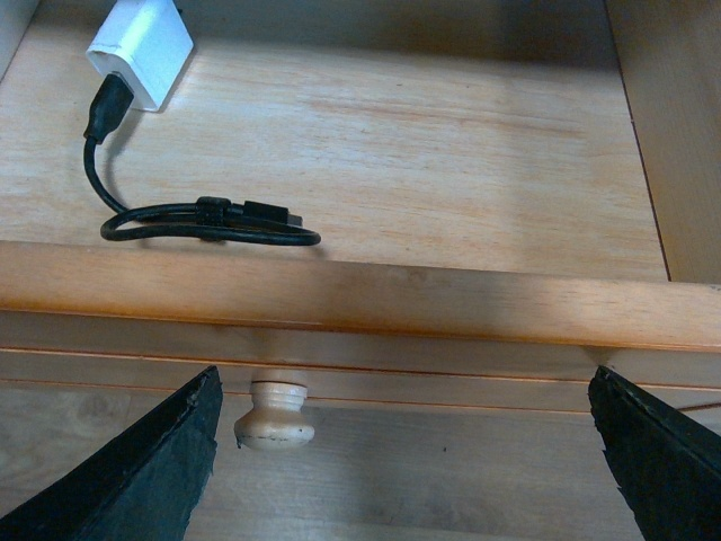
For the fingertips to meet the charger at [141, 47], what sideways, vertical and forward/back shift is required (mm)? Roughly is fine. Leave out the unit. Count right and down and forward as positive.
-109, -58, 152

